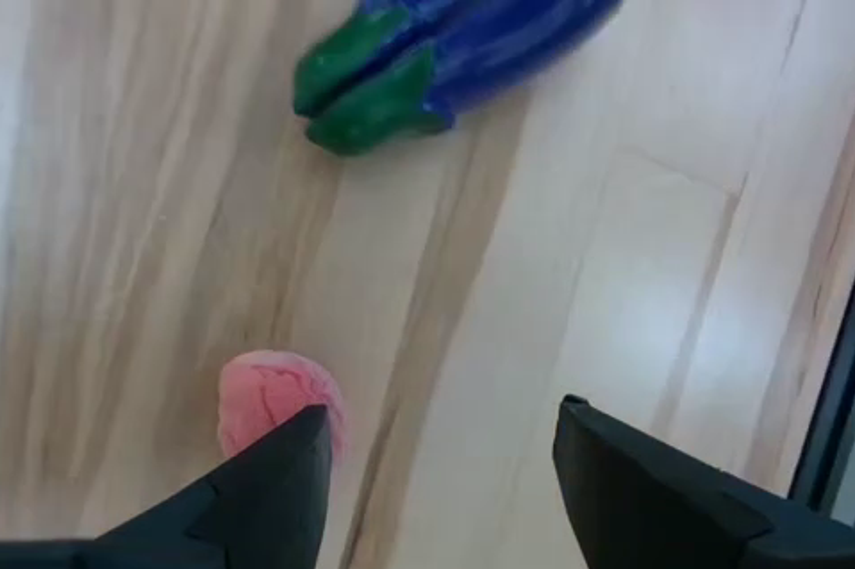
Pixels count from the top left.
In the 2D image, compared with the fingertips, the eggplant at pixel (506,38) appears higher.
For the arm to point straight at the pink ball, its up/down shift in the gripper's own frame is 0.5 cm up.
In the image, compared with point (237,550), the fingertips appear higher.
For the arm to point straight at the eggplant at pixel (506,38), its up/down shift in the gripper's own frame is 7.0 cm up.
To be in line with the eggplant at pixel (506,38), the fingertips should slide 1.2 cm to the right.
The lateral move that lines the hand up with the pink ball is 3.3 cm to the left.
